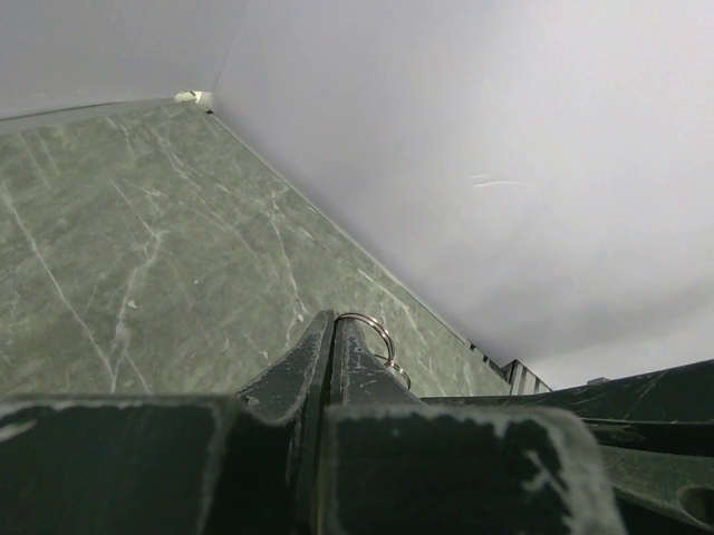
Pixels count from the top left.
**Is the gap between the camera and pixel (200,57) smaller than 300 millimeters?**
Nope

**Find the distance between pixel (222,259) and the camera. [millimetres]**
Approx. 541 millimeters

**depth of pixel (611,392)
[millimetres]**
Approx. 125 millimeters

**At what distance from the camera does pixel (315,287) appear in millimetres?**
Approx. 600 millimeters

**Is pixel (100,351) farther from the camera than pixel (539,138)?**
Nope

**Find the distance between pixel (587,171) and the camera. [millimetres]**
Approx. 569 millimeters

